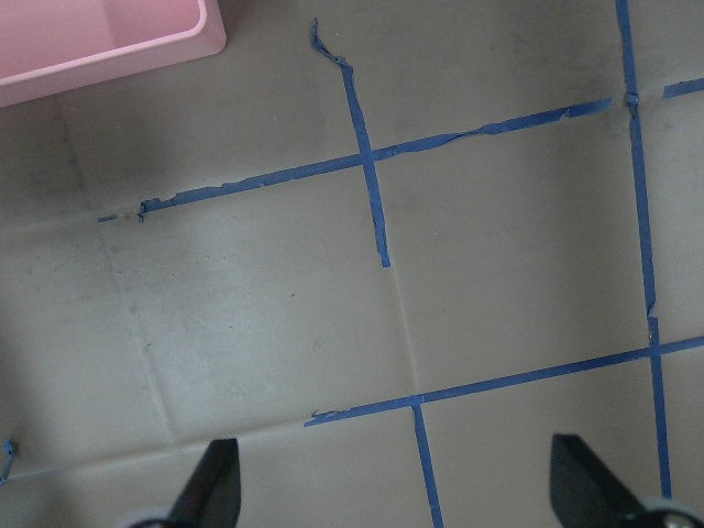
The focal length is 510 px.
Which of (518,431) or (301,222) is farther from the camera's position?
(518,431)

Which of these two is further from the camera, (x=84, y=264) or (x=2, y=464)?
(x=2, y=464)

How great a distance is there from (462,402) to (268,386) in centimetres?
19.2

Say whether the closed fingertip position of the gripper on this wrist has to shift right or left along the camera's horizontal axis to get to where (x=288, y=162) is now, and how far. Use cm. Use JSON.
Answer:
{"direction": "left", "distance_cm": 7.0}

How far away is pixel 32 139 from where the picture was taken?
45.1cm

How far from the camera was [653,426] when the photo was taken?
51.7cm

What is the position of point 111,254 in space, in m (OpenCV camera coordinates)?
(-0.225, -0.009, 0.474)

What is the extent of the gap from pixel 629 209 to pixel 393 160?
0.731 ft

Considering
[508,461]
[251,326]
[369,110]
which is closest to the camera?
[369,110]

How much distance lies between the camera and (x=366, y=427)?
514 mm

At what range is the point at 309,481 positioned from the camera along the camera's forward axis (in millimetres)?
527

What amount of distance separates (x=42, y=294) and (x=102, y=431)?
0.149 meters

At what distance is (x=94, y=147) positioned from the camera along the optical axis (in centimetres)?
45.3

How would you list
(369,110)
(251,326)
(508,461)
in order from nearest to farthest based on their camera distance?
1. (369,110)
2. (251,326)
3. (508,461)

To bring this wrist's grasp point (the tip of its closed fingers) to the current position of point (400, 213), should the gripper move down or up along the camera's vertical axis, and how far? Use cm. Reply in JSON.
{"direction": "up", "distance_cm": 10.4}

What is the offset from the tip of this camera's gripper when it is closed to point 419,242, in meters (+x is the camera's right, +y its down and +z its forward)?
(0.049, -0.078, 0.314)

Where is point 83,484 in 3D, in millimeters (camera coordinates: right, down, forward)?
(-280, 227, 525)

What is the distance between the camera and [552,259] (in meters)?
0.479

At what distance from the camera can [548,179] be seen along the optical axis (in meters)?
0.463

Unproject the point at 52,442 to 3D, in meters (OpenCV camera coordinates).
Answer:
(-0.305, 0.181, 0.514)

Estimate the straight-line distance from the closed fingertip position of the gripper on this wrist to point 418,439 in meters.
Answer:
0.381

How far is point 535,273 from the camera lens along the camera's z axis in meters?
0.482

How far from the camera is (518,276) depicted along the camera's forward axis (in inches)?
18.98

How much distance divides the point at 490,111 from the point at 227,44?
0.768 ft

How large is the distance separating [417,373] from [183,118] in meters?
0.321

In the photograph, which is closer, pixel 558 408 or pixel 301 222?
pixel 301 222

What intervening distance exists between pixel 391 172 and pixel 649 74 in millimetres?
240
